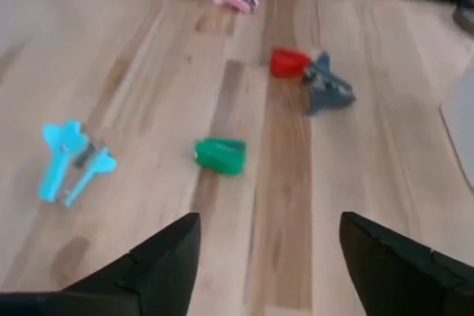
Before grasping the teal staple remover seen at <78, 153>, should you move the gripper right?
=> no
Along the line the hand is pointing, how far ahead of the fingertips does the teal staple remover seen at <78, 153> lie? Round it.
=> 4 inches
